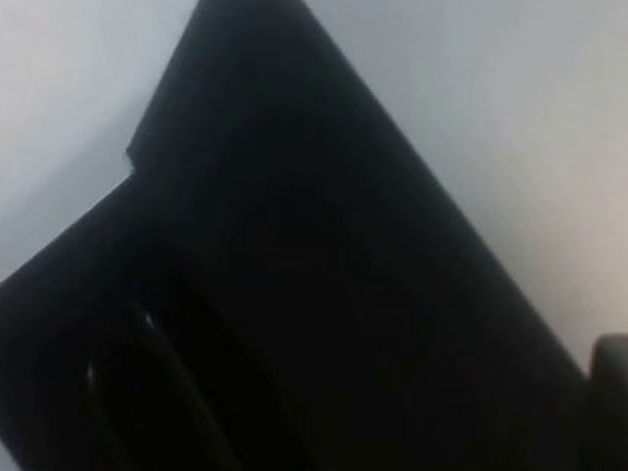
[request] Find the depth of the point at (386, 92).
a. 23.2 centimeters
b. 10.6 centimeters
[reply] a. 23.2 centimeters
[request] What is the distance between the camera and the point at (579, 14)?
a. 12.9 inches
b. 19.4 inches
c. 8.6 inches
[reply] c. 8.6 inches
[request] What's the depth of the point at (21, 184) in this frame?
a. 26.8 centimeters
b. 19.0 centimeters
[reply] a. 26.8 centimeters
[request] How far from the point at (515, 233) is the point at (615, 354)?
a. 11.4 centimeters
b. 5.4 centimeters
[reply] a. 11.4 centimeters
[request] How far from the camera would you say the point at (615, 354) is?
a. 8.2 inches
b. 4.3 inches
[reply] b. 4.3 inches
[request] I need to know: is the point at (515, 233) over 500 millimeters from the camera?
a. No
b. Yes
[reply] a. No
